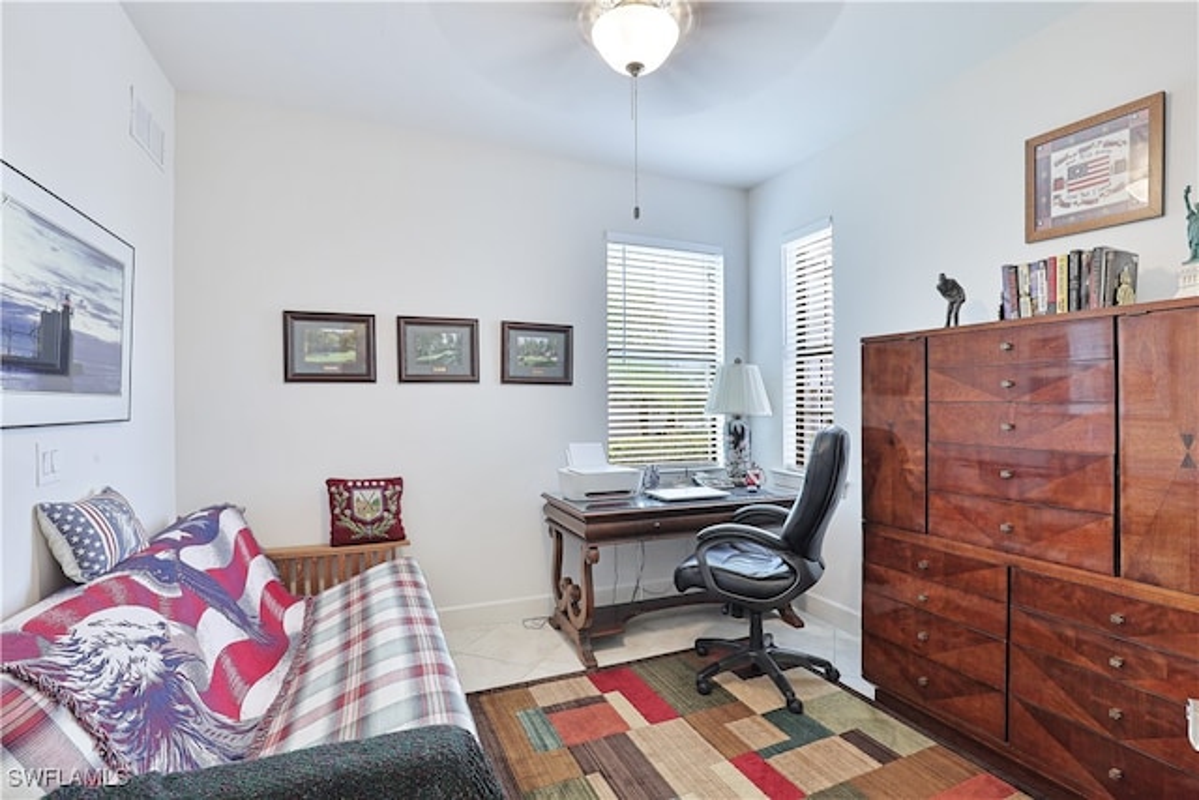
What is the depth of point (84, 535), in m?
1.58
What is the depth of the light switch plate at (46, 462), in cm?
158.2
